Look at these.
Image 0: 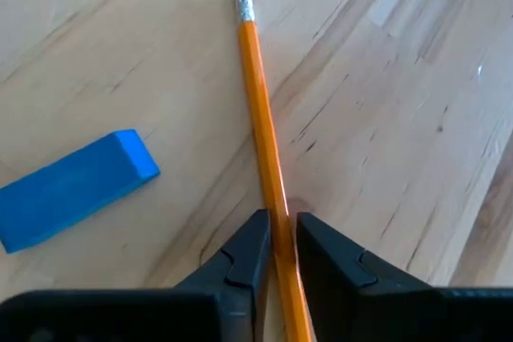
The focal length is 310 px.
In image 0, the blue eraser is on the left.
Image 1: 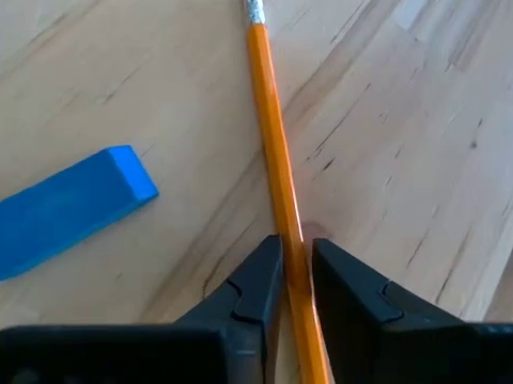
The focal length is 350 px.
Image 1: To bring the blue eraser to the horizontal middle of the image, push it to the right.
